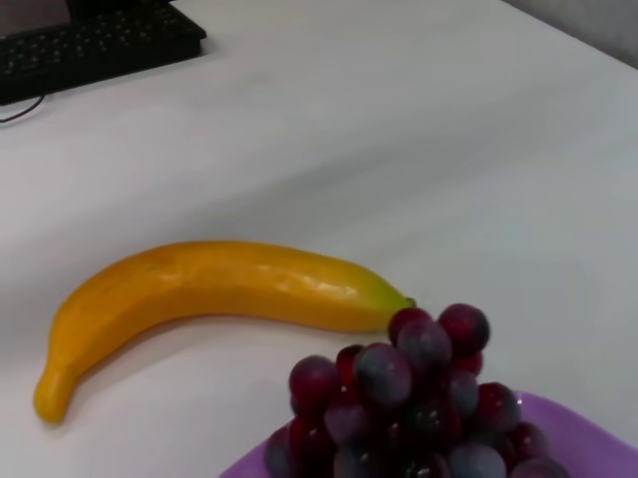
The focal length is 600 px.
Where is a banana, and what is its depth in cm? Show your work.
Location: (214, 289)
Opposite edges: (47, 352), (357, 265)
Size in the image = √((357 − 47)² + (352 − 265)²) = 322 px
Real size ≈ 15.8 cm
Distance = focal length × real size / size in the image = 600 × 15.8 / 322 = 29.4 cm
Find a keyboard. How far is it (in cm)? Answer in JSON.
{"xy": [95, 45], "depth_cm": 52.3}
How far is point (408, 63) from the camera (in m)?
0.53
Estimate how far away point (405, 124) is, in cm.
46.7
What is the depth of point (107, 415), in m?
0.29
